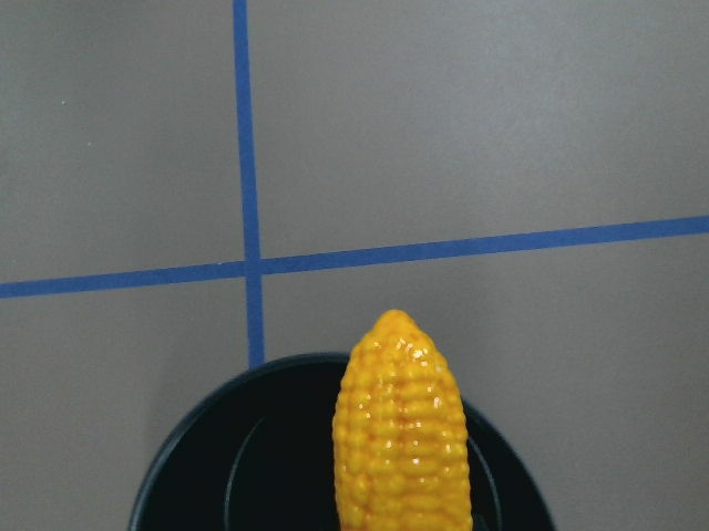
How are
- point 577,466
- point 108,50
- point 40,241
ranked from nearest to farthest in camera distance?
point 577,466 → point 40,241 → point 108,50

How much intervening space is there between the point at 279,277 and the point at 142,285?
86 mm

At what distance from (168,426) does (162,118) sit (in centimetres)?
19.5

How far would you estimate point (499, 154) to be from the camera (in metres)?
0.306

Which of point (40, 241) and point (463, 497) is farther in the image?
point (40, 241)

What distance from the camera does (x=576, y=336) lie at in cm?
28.4

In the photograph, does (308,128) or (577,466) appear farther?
(308,128)

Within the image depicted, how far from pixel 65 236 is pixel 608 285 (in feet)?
1.086

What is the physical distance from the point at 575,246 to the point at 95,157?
1.004 ft

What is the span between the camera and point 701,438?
271 mm

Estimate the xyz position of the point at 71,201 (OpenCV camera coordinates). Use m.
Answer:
(-0.184, -0.040, 0.331)

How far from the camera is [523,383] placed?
0.285 metres

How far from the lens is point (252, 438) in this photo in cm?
27.7

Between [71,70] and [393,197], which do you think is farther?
[71,70]

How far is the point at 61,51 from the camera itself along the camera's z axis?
1.164 feet

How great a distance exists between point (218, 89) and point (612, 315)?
278 millimetres

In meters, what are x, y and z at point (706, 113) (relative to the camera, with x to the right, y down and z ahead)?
(0.206, -0.088, 0.298)

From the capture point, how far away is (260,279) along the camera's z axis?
12.18 inches

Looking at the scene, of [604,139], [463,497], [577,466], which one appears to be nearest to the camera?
[463,497]

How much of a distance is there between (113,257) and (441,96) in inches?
8.97

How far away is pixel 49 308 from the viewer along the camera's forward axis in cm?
31.9

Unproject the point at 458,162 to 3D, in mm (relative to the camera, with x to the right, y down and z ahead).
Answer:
(62, -61, 308)

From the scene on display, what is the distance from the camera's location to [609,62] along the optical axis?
0.310 m
